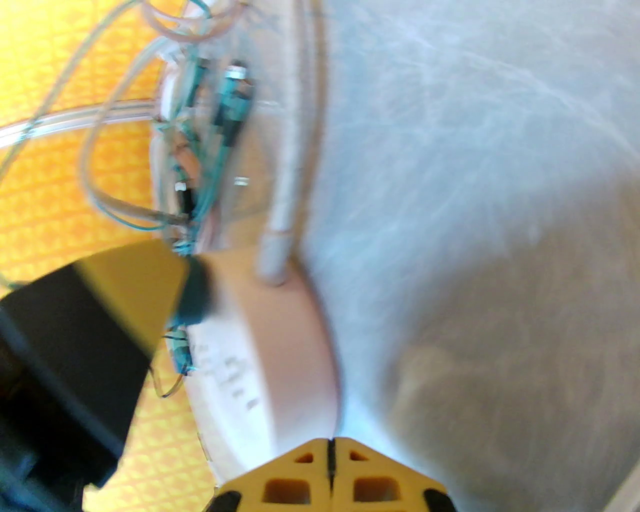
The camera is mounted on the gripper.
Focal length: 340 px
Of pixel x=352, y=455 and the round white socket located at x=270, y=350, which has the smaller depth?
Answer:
Pixel x=352, y=455.
